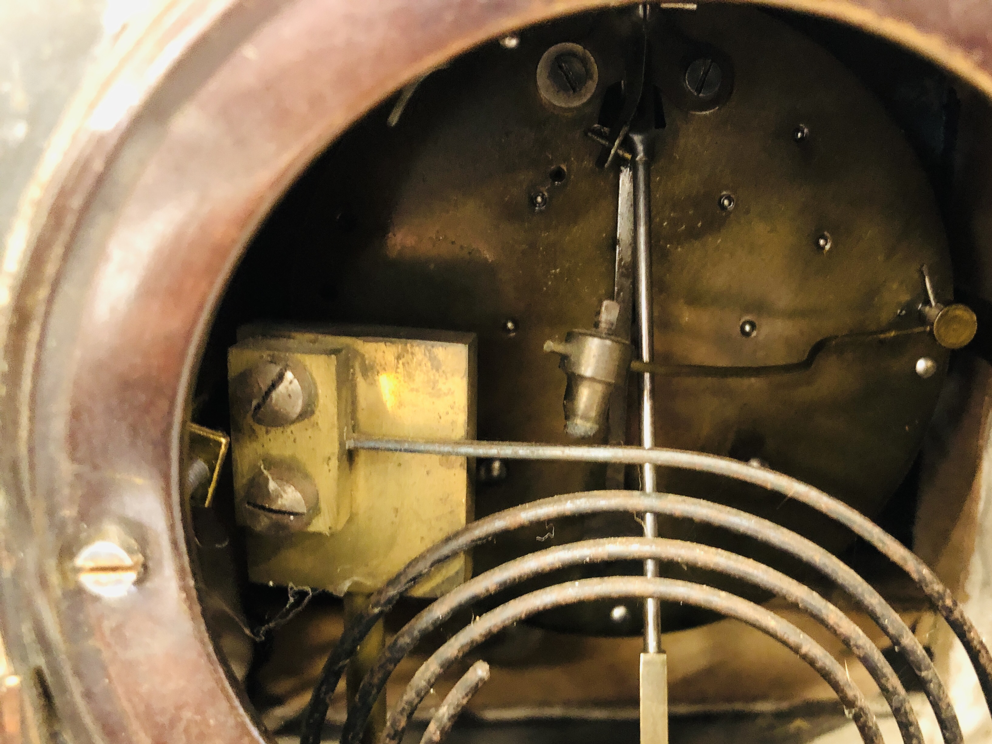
### What is the true 3D distance from the slotted screw head near [279, 500] to the spot at [193, 302]?
About 4.6 cm.

### Is the spot at [369, 61] or the pendulum rod near [654, 627] the nearer one?
The spot at [369, 61].

### how about the slotted screw head near [279, 500], is it farther than 28 cm from the camera
Answer yes or no.
No.

### Which object lies further away from the lens, the spot at [15, 699] or the coiled wire gong near [640, 592]?
The coiled wire gong near [640, 592].

### what is distance of the spot at [136, 459] to the camera
About 10.7 cm.

### dist the pendulum rod near [654, 627] to the coiled wire gong near [640, 592]?
About 1.9 cm.

### What distance is the spot at [193, 302] from the camera at?
About 10.5 cm.

